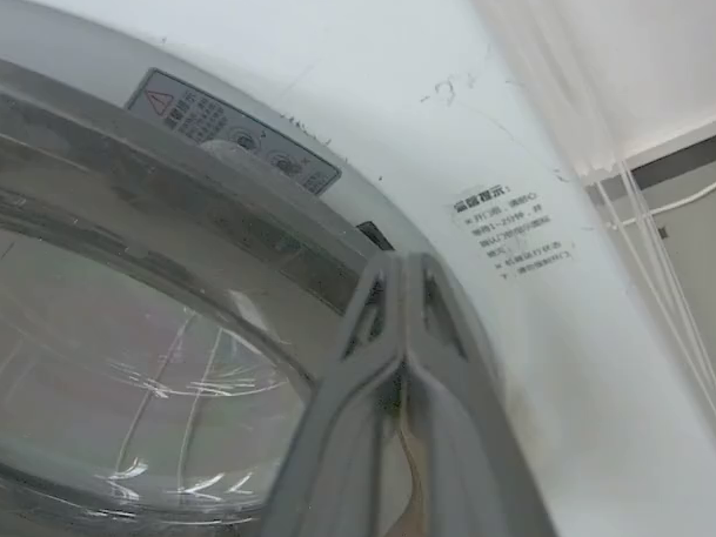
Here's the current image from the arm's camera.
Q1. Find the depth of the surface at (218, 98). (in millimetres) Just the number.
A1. 183

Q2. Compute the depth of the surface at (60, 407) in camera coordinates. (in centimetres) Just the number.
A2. 41.2

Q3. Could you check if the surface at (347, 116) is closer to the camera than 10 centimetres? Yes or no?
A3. No

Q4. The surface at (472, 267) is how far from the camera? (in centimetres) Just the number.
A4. 22.7

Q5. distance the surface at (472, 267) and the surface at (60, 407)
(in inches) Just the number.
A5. 12.8

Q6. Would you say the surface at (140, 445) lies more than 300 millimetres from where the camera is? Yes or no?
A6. Yes

